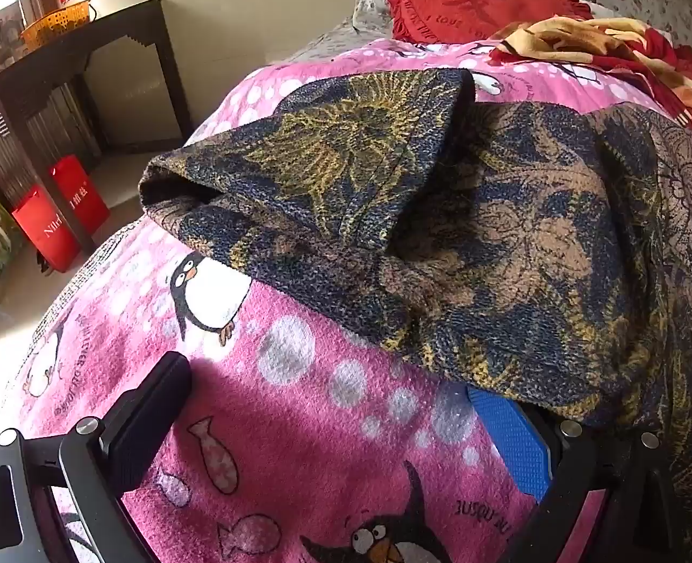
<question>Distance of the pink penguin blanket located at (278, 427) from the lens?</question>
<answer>Around 92 millimeters.</answer>
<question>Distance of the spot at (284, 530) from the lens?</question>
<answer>Around 75 millimeters.</answer>
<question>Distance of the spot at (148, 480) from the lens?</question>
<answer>Around 76 millimeters.</answer>
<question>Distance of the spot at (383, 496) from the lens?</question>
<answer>Around 83 millimeters.</answer>
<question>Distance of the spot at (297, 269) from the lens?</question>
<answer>Around 111 millimeters.</answer>
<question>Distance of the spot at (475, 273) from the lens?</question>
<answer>Around 109 millimeters.</answer>
